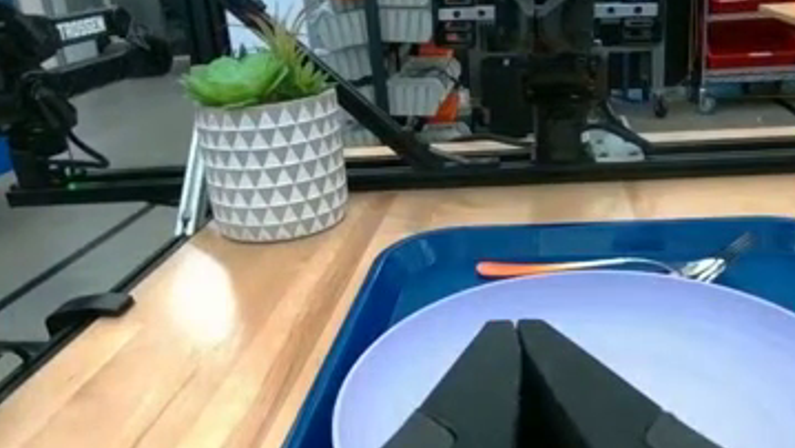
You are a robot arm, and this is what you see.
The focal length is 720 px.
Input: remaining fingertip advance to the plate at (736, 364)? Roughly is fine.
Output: Roughly 23 centimetres
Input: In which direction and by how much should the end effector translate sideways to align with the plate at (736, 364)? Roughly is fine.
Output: Right 15 centimetres
